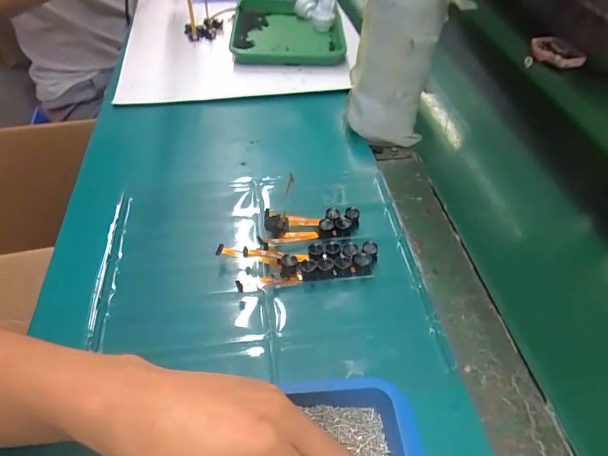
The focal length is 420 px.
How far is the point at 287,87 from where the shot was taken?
575 millimetres

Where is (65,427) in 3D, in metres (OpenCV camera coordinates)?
(-0.114, 0.096, 0.200)

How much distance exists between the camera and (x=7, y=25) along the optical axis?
29.97 inches

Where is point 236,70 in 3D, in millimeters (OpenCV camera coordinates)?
(-95, -222, 586)

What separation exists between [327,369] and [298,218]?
0.472 ft

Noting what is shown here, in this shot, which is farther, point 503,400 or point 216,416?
point 503,400

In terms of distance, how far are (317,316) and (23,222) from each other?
1080 mm

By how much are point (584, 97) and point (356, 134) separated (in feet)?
1.518

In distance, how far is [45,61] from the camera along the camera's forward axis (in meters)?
0.771

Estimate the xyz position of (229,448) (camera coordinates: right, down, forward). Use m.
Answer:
(-0.032, 0.096, 0.181)

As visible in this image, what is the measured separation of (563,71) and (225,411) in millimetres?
716

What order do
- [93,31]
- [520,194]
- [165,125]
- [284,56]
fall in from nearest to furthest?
1. [165,125]
2. [284,56]
3. [93,31]
4. [520,194]

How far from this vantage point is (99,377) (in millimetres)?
212

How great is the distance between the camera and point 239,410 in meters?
0.192

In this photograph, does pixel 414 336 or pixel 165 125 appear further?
pixel 165 125

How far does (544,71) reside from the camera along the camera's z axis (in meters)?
0.651

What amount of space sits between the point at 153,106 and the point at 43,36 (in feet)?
1.377

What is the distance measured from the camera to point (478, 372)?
299 mm

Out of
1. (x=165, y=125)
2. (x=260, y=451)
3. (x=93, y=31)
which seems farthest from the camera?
(x=93, y=31)

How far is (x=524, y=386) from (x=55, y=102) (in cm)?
90.6

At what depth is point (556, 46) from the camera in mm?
666

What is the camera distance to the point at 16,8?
724mm

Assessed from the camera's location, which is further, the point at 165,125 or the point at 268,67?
the point at 268,67
